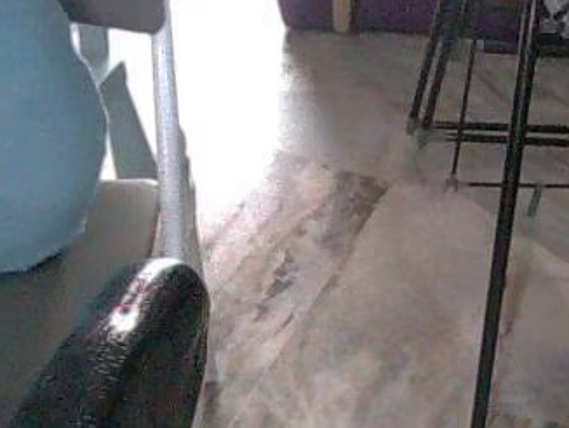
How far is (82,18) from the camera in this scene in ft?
1.79

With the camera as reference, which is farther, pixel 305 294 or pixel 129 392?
pixel 305 294

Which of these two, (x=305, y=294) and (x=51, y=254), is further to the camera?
(x=305, y=294)

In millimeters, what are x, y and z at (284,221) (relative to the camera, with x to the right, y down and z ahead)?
(2, 14, 1177)

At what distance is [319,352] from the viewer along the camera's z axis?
966 mm

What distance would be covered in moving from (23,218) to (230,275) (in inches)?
22.21

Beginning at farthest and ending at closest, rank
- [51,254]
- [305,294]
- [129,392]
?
[305,294]
[51,254]
[129,392]

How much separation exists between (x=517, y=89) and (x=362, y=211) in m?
0.55

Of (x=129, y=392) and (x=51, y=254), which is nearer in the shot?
(x=129, y=392)

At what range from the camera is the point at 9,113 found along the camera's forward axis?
19.96 inches

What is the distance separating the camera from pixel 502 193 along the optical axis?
692mm

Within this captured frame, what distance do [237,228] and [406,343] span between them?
0.35 meters

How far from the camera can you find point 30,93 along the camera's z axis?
0.51 m

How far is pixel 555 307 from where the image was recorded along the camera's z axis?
102.8 centimetres

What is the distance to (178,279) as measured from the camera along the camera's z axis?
9.3 centimetres

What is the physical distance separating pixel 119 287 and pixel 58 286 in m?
0.49

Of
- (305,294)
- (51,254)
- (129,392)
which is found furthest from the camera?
(305,294)

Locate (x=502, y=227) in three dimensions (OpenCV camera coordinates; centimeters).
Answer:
(21.9, 1.3, 69.4)

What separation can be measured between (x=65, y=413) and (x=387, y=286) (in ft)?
3.35

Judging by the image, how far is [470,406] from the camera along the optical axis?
0.90m

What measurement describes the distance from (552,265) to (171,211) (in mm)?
740

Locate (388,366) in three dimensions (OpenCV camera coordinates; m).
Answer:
(0.144, 0.209, 0.949)

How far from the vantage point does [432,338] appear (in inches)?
38.75
